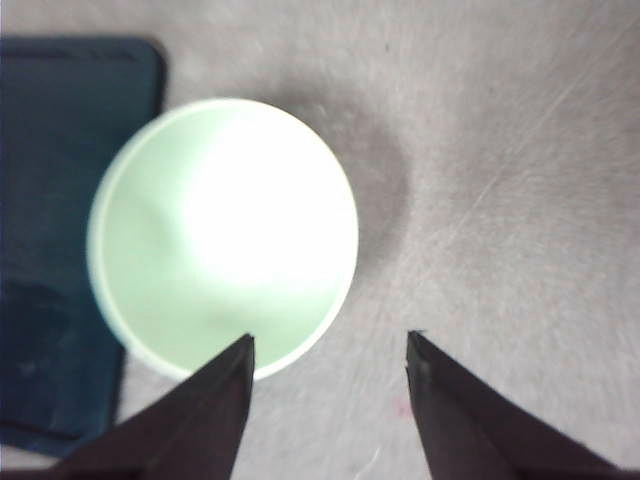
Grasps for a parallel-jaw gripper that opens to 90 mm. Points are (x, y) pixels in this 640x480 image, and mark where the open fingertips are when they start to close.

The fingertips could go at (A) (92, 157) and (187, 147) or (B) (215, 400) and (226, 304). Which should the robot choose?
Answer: B

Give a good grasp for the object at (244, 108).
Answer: [[140, 128], [197, 212]]

